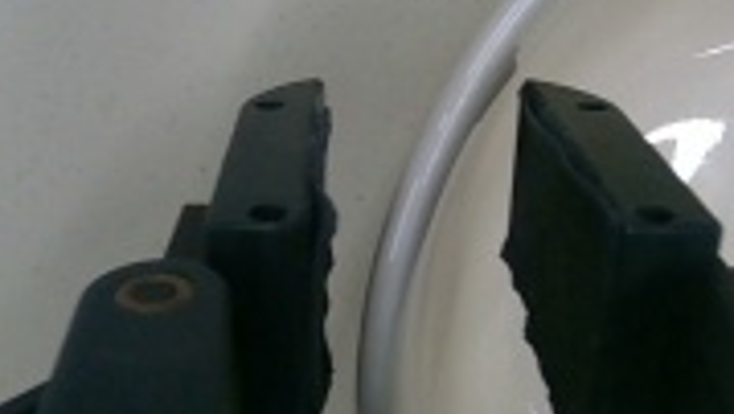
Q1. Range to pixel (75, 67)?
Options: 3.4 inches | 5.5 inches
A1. 5.5 inches

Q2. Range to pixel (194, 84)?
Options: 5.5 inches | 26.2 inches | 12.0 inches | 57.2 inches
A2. 5.5 inches

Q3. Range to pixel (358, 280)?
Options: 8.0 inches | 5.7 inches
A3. 5.7 inches

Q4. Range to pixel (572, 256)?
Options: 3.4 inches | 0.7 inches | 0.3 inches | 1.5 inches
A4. 3.4 inches

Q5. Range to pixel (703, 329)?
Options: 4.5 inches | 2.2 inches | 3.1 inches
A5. 3.1 inches

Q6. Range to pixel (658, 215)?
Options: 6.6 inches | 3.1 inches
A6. 3.1 inches

